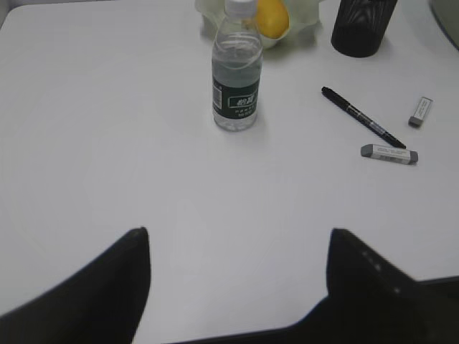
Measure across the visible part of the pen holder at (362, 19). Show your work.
Real span ~ 7.3 cm
Edge pixels: (336, 18), (384, 31)
Span in pixels = sqrt((384 - 336)**2 + (31 - 18)**2) = 50 px
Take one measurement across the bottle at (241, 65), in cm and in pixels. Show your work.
Real span ~ 5.5 cm
Edge pixels: (212, 65), (261, 65)
Span in pixels = 261 - 212 = 49 px
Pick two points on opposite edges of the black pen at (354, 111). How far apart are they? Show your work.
Real span ~ 13.8 cm
Edge pixels: (322, 88), (404, 148)
Span in pixels = sqrt((404 - 322)**2 + (148 - 88)**2) = 102 px
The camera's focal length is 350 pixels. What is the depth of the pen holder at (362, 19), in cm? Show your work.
Distance from the camera = focal length * real span / span in pixels = 350 * 7.3 / 50 = 51.1 cm
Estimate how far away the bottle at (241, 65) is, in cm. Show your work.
Distance from the camera = focal length * real span / span in pixels = 350 * 5.5 / 49 = 39.3 cm
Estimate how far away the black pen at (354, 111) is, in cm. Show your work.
Distance from the camera = focal length * real span / span in pixels = 350 * 13.8 / 102 = 47.4 cm
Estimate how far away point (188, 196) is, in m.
0.41
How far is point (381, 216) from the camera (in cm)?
39.6
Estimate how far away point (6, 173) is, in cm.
42.0
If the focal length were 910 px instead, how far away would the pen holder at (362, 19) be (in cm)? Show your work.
Distance from the camera = focal length * real span / span in pixels = 910 * 7.3 / 50 = 132.9 cm
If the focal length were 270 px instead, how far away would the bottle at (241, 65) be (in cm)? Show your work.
Distance from the camera = focal length * real span / span in pixels = 270 * 5.5 / 49 = 30.3 cm
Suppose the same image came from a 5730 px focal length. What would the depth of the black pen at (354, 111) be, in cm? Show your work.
Distance from the camera = focal length * real span / span in pixels = 5730 * 13.8 / 102 = 775.2 cm
